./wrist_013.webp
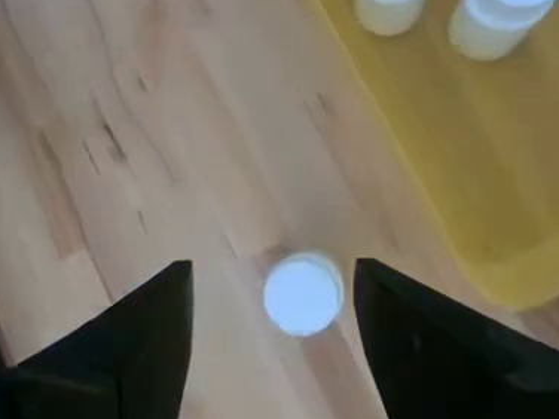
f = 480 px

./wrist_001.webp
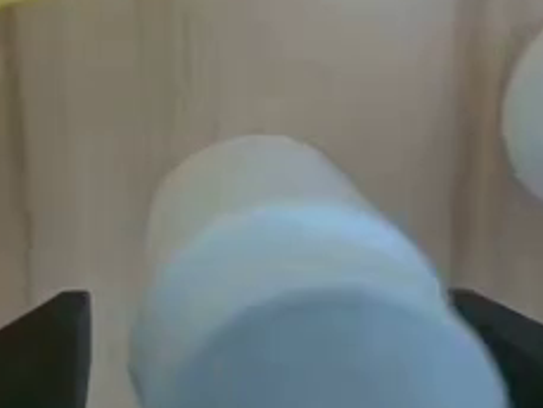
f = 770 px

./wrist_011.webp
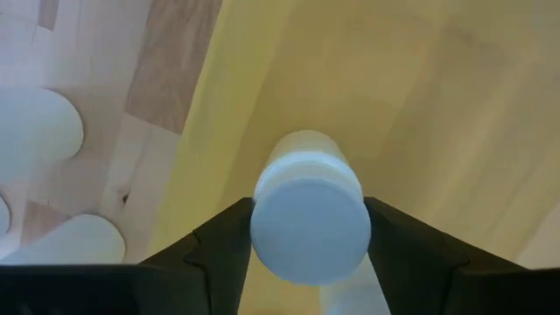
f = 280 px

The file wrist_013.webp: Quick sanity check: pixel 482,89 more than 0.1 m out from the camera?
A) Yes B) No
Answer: A
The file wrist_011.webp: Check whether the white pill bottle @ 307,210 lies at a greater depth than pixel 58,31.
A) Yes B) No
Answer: B
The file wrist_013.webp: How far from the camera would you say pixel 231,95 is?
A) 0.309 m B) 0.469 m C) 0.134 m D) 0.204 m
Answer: A
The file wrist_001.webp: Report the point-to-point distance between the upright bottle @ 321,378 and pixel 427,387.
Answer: 0.010 m
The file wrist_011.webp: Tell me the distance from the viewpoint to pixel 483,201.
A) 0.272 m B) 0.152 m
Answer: B
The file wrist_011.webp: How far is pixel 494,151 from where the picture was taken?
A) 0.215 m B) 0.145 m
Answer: B
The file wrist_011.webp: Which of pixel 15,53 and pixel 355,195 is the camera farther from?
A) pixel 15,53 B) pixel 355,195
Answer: A
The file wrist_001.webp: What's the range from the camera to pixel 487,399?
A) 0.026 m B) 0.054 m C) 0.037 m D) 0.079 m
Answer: D
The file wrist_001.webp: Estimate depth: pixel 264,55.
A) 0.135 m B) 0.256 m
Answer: A
